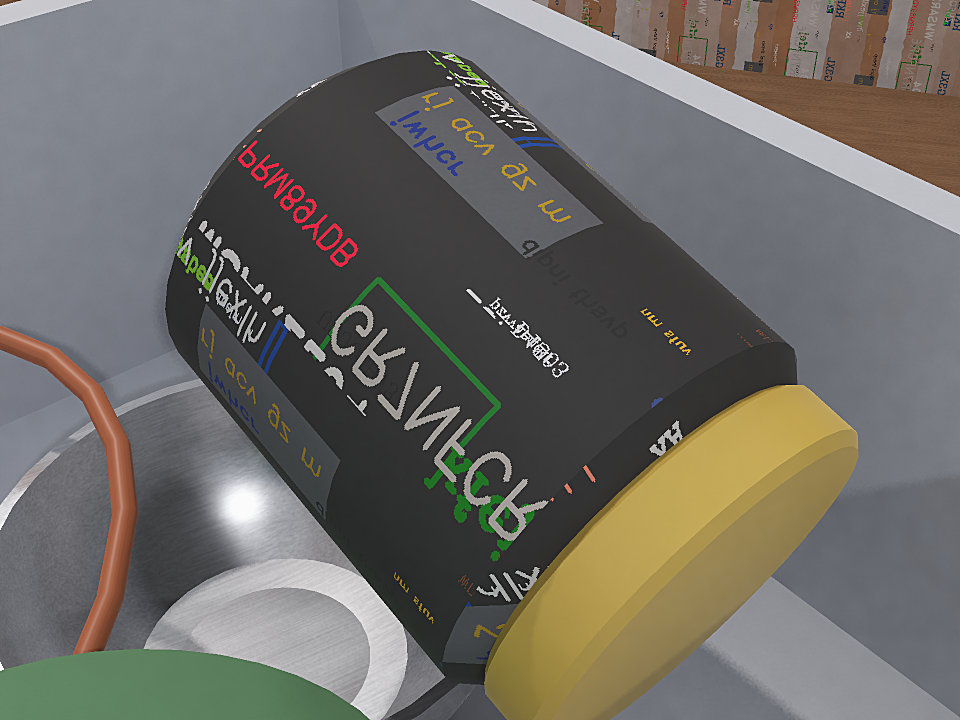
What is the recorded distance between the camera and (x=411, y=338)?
0.203 meters

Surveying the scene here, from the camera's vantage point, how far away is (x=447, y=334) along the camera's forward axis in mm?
201

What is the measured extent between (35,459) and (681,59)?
218.6 centimetres

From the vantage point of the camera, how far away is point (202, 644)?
306 mm

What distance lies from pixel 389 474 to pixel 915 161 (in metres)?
2.072

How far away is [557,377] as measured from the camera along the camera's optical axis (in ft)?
0.639

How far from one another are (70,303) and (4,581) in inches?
4.51

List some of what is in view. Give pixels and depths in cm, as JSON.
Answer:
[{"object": "jar", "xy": [498, 385], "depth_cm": 19.6}]

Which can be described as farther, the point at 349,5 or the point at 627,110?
the point at 349,5

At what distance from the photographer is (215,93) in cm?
36.7

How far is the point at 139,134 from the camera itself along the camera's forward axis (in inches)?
14.05

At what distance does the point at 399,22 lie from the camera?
35.7cm

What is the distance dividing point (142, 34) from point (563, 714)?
8.92 inches

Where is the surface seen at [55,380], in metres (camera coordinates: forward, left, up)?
(0.379, 0.127, -0.006)

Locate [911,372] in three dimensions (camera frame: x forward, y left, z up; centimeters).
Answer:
(26.2, -9.0, -0.3)

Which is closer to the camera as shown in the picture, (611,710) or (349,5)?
(611,710)

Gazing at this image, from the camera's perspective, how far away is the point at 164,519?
0.319m

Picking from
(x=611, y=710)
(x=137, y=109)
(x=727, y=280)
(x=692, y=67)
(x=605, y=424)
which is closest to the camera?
(x=605, y=424)
